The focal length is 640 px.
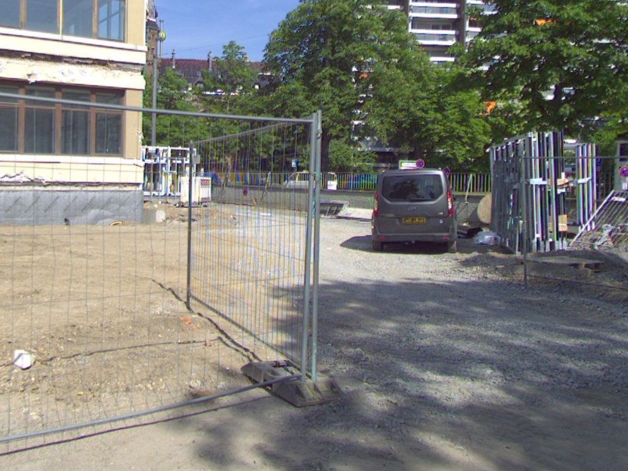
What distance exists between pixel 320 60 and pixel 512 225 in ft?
66.1

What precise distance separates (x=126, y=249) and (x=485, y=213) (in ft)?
45.2

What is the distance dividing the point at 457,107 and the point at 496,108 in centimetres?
1145

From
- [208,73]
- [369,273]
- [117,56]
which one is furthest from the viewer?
[208,73]

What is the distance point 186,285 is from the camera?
8.55 m

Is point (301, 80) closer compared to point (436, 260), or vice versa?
point (436, 260)

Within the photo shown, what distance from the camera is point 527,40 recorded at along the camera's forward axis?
24002mm

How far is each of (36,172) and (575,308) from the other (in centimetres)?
1805

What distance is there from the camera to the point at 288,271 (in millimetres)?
11215

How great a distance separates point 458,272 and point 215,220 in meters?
10.9

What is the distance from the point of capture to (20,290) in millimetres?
7711

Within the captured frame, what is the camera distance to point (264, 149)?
7304 centimetres

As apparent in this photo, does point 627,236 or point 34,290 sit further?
point 627,236

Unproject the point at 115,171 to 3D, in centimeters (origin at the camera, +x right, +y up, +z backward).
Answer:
(-743, 231, -2305)

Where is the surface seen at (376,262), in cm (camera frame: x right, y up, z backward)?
(114, -49, -1261)

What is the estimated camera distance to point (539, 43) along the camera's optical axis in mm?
22980

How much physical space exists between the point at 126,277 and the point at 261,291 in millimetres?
2094

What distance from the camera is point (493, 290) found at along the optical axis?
1002 centimetres

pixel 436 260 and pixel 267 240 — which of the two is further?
pixel 267 240

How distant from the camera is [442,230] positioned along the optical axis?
1409 cm

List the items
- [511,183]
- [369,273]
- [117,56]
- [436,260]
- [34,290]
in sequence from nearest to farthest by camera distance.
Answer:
[34,290], [369,273], [436,260], [511,183], [117,56]

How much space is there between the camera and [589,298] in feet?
30.5

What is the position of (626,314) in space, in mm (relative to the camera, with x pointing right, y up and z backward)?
(3697, -889, -8588)
